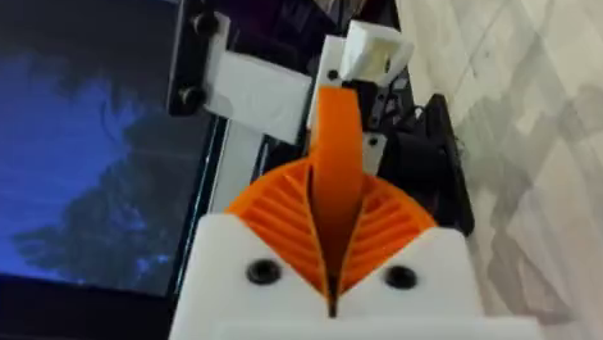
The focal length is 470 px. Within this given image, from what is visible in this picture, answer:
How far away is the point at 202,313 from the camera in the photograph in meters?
0.126

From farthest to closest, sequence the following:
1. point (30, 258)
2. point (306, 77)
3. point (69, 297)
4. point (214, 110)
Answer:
point (30, 258), point (69, 297), point (214, 110), point (306, 77)

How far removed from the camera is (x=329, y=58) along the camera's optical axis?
34.0cm

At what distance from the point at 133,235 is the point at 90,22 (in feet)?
4.566

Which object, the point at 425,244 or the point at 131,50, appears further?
the point at 131,50

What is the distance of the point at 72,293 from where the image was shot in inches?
68.85

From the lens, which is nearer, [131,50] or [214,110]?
[214,110]

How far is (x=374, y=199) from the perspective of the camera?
6.80 inches

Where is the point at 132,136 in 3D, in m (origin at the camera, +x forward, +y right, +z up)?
(2.546, -0.909, 0.182)

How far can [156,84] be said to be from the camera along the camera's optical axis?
9.010 feet

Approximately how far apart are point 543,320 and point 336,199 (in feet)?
0.851

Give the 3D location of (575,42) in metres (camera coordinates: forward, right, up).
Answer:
(0.368, 0.223, 0.103)

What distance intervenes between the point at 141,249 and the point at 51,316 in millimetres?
611

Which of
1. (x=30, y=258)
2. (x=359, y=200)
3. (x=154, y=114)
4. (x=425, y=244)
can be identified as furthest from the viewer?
(x=154, y=114)

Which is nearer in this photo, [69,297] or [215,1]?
[215,1]

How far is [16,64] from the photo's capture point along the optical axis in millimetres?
2546

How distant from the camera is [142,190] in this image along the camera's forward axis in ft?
7.942

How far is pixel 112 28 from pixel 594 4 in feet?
9.633

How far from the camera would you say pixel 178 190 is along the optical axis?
97.31 inches

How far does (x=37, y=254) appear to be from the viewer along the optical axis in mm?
2140

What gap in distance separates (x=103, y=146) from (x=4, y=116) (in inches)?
19.45

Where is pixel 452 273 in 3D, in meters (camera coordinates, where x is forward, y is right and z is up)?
(0.137, 0.044, -0.030)

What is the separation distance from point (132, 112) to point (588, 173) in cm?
257.4
